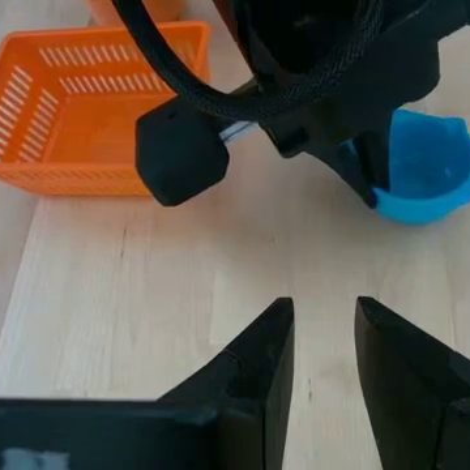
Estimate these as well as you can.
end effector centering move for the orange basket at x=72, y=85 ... left by 0.176m, up by 0.057m
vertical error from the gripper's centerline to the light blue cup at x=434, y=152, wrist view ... up by 0.018m
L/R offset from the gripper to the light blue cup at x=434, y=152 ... right by 0.081m
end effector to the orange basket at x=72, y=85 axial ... 0.252m
